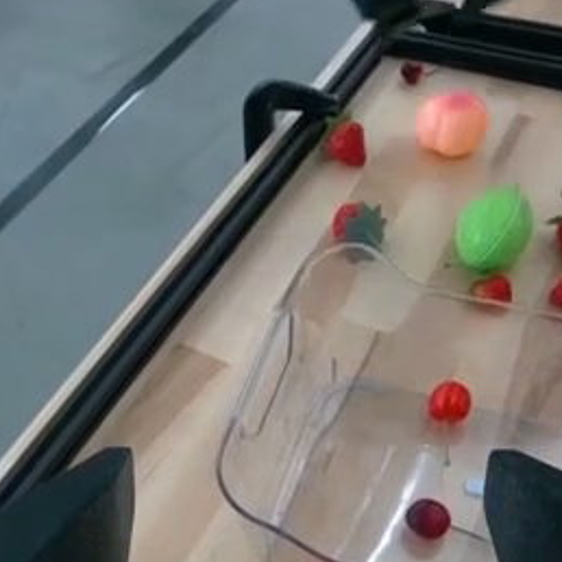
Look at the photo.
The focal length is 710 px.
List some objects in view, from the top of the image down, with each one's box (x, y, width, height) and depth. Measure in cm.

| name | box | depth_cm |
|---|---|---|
| peach | [416, 91, 74, 68] | 55.3 |
| red strawberry | [325, 118, 41, 50] | 57.0 |
| green toy fruit | [455, 185, 79, 89] | 47.4 |
| red and green toy | [331, 203, 55, 48] | 50.7 |
| red strawberry | [471, 274, 41, 29] | 47.3 |
| small red tomato | [427, 381, 46, 42] | 41.4 |
| small red tomato | [405, 499, 48, 41] | 37.5 |

